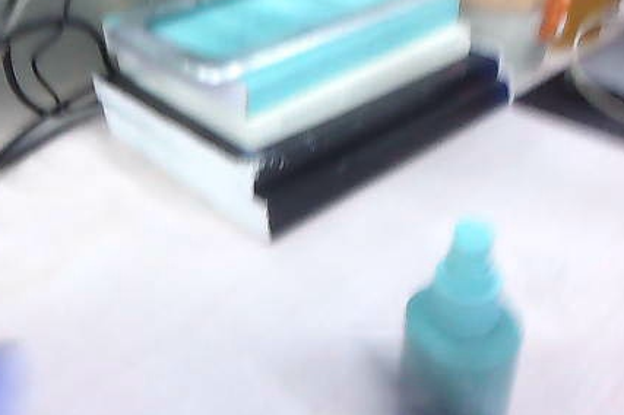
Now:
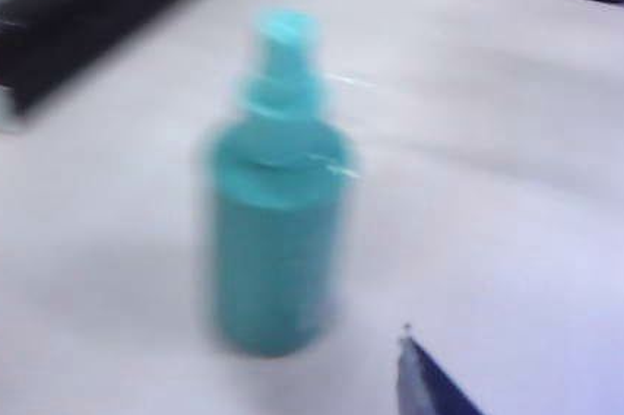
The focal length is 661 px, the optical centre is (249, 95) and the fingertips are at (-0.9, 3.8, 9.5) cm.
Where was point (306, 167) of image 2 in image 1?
[476, 338]
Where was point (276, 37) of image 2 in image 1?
[459, 244]
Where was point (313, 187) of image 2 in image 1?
[482, 355]
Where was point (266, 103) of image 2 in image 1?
[447, 287]
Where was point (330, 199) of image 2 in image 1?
[497, 366]
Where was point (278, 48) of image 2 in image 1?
[462, 256]
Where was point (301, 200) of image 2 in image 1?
[469, 364]
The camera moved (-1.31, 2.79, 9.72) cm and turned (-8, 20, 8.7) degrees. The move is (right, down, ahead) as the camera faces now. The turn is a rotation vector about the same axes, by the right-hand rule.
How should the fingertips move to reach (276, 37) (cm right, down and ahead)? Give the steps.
In image 1: (459, 244)
Lens distortion: small
With the camera's turn undone = (459, 244) rotated by (8, -20, -8.7) degrees = (232, 130)
Parallax in y = 130 − 37 = 93 px
Pixels from centre = 130 − 95 = 35 px
Depth = (focal length × move down − pixels from centre × move ahead) / parallax = (661 × 2.79 − 35 × 9.72) / 93 = (1844.19 − 340.2) / 93 = 1503.99 / 93 = 16.2 cm
Right of the camera = (x − centre x) × depth / focal length = (276 − 249) × 16.2 / 661 = 0.7 cm
Down from the camera = (y − centre y) × depth / focal length = (37 − 95) × 16.2 / 661 = -1.4 cm
Offset = (right, down, depth) − fingertips = (0.7, -1.4, 16.2) − (-0.9, 3.8, 9.5) = (1.6, -5.2, 6.7) cm
Would closing now pinch that exact spot? no
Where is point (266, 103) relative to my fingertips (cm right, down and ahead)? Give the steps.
In image 1: (447, 287)
Lens distortion: small
With the camera's turn undone = (447, 287) rotated by (8, -20, -8.7) degrees = (227, 171)
Parallax in y = 171 − 103 = 68 px
Pixels from centre = 171 − 95 = 76 px
Depth = (focal length × move down − pixels from centre × move ahead) / parallax = (661 × 2.79 − 76 × 9.72) / 68 = (1844.19 − 738.72) / 68 = 1105.47 / 68 = 16.3 cm
Right of the camera = (x − centre x) × depth / focal length = (266 − 249) × 16.3 / 661 = 0.4 cm
Down from the camera = (y − centre y) × depth / focal length = (103 − 95) × 16.3 / 661 = 0.2 cm
Offset = (right, down, depth) − fingertips = (0.4, 0.2, 16.3) − (-0.9, 3.8, 9.5) = (1.3, -3.6, 6.8) cm
Would closing now pinch that exact spot? no
